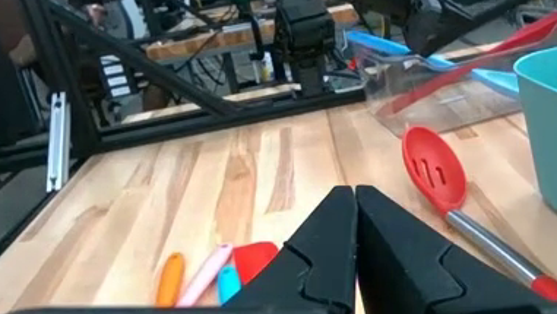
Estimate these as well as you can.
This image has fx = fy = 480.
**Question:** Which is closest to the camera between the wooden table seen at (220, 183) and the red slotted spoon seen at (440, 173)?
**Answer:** The red slotted spoon

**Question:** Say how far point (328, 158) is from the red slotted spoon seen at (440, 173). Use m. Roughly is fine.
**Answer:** 0.17 metres

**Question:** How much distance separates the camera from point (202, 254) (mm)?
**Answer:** 445 millimetres

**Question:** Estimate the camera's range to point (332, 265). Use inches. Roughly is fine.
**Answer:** 3 inches

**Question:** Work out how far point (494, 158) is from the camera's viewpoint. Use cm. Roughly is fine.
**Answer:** 48 centimetres

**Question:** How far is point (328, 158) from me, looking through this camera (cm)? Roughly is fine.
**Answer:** 57 centimetres

